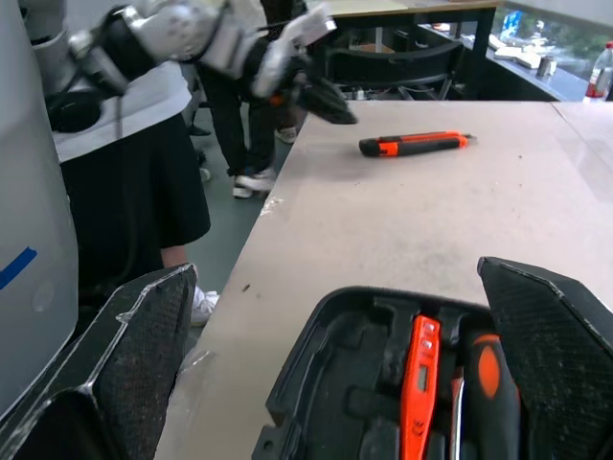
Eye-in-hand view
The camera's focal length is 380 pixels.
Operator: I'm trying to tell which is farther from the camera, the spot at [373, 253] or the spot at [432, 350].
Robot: The spot at [373, 253].
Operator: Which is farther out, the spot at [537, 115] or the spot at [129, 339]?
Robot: The spot at [537, 115].
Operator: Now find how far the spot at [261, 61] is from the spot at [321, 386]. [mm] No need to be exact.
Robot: About 330mm.
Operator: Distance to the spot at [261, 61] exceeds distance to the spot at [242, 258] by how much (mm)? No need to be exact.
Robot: About 56mm.
